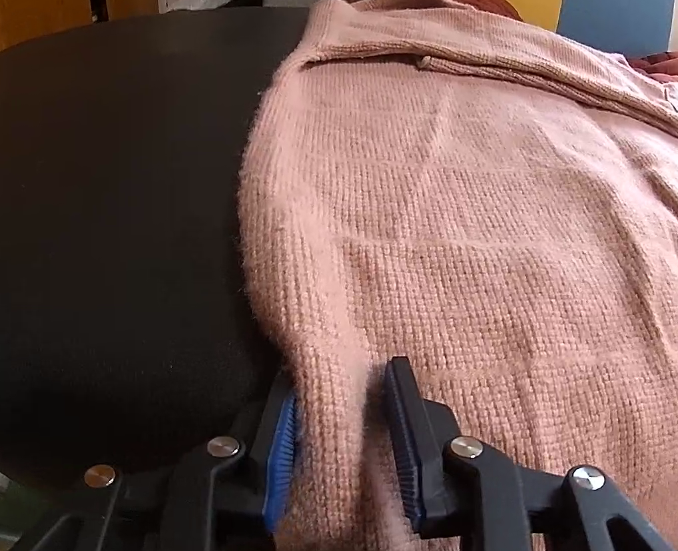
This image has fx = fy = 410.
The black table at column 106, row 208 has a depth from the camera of 18.6cm.
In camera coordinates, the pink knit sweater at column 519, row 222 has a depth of 17.6cm.
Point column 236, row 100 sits 26.5cm from the camera.
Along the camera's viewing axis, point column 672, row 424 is 10.4cm out.
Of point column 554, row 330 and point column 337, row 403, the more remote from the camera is point column 554, row 330.
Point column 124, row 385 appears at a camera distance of 12.7cm.
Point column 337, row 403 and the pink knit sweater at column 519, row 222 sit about 12.4cm from each other.
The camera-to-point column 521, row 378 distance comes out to 12.2cm.
